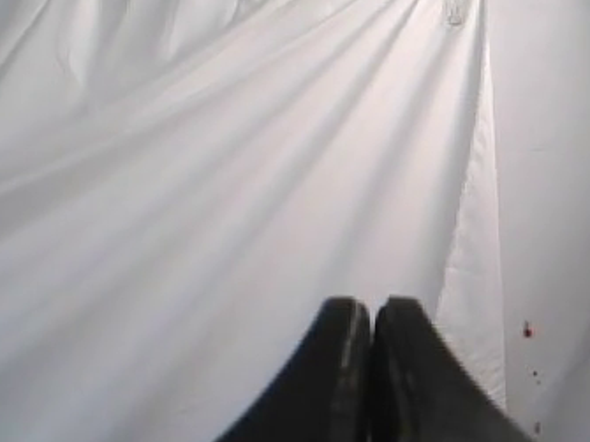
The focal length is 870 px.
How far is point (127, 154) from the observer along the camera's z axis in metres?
1.301

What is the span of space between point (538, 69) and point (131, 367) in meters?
0.740

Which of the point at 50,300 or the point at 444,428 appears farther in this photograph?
the point at 50,300

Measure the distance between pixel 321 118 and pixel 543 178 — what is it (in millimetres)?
340

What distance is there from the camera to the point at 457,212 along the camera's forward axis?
1254mm

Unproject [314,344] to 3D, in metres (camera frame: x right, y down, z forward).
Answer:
(0.002, 0.014, 0.100)

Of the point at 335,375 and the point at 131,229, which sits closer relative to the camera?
the point at 335,375

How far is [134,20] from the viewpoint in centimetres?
131.7

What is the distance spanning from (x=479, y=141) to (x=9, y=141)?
27.16 inches

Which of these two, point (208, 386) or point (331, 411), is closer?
point (331, 411)

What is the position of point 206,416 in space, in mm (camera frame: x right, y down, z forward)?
(-124, 277, 1275)

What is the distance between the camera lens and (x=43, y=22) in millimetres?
1330

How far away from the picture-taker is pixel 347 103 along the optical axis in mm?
1269

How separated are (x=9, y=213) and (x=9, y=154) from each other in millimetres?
87

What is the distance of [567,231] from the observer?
1254 millimetres

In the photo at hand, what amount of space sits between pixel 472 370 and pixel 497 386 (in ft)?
0.132

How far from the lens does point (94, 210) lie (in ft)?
4.287

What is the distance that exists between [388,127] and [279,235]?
0.737 ft

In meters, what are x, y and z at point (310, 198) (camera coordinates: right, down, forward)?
(0.023, -0.034, 1.272)

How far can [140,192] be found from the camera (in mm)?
1300

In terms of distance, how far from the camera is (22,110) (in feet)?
4.306
